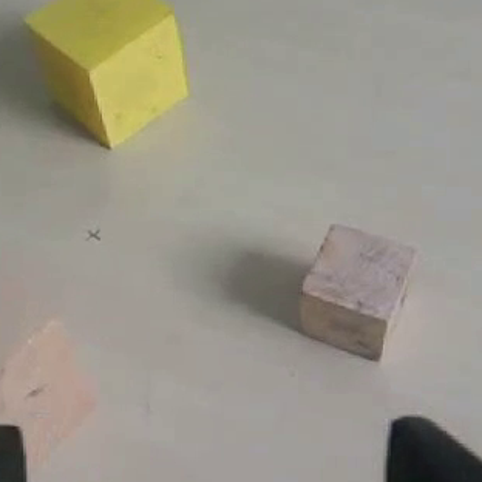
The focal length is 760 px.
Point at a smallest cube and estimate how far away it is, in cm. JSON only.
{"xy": [356, 283], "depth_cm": 32.1}
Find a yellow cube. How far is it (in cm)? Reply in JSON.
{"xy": [108, 44], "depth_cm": 39.5}
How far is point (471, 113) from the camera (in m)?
0.418
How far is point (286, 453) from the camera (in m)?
0.325
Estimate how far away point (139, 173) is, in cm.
42.3
